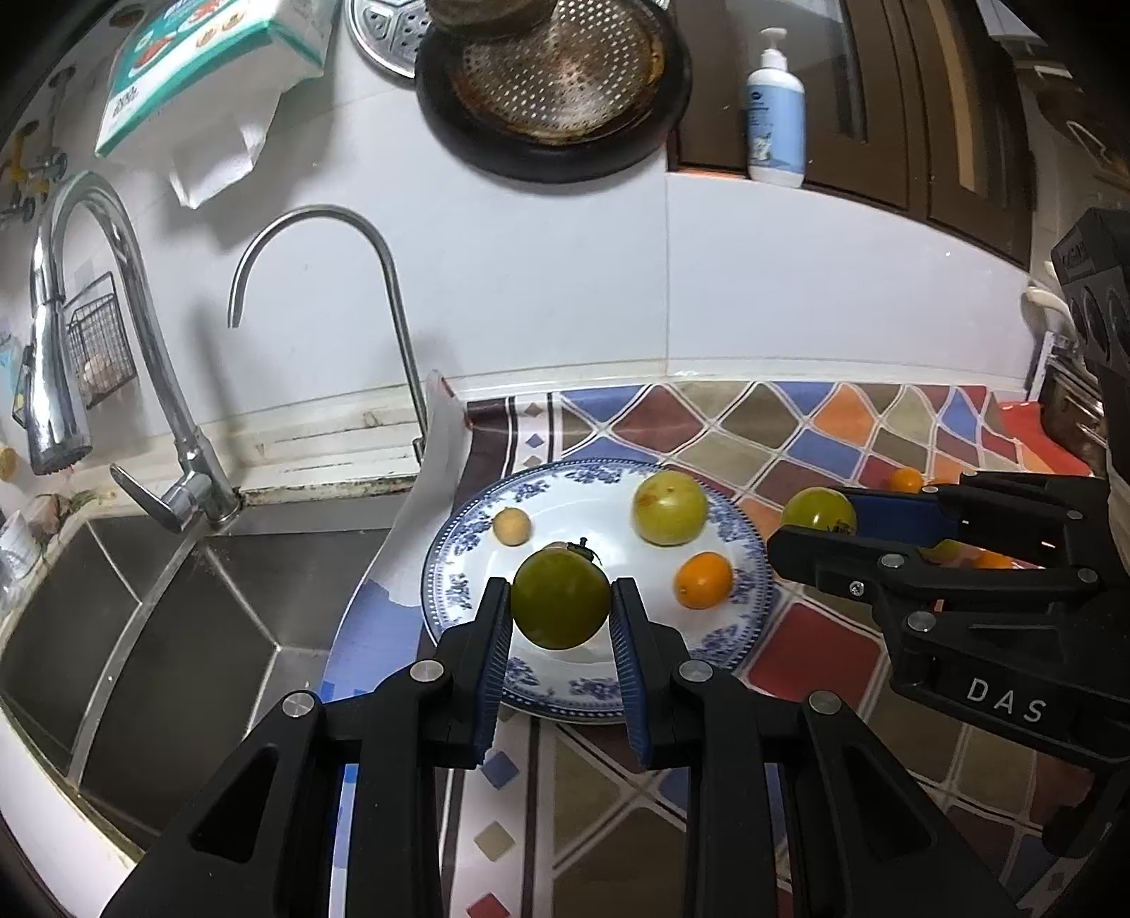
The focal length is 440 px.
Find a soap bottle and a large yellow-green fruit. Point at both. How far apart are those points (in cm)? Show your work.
Soap bottle: at (775, 160), depth ≈ 29.7 cm
Large yellow-green fruit: at (558, 594), depth ≈ 10.9 cm
Gap in the image plane ≈ 39.8 cm
Depth gap = 29.7 − 10.9 = 18.8 cm
Total distance = √(gap in the image plane² + depth gap²) = √(39.8² + 18.8²) = 44.0 cm
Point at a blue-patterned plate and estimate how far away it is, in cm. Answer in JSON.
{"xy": [571, 498], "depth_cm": 32.8}
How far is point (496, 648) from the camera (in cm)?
9.1
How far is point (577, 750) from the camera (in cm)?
17.6
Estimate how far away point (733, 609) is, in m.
0.23
